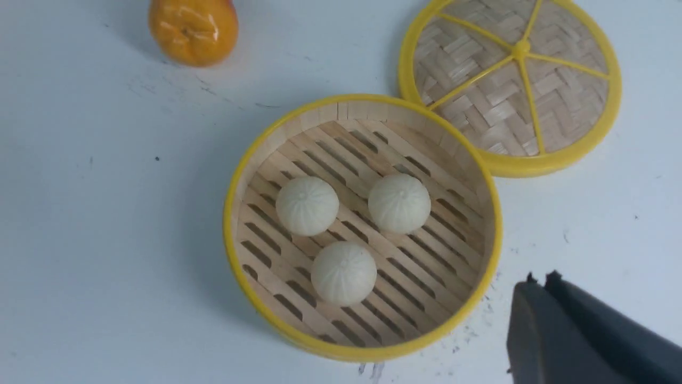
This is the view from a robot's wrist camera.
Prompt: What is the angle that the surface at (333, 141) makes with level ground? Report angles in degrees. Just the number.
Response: 3

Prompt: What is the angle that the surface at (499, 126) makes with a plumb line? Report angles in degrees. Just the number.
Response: 75

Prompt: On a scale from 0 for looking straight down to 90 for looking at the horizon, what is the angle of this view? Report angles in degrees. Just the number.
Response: 21

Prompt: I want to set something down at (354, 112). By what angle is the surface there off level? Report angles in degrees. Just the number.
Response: 87

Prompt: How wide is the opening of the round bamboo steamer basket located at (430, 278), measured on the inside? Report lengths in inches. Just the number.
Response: 8.2

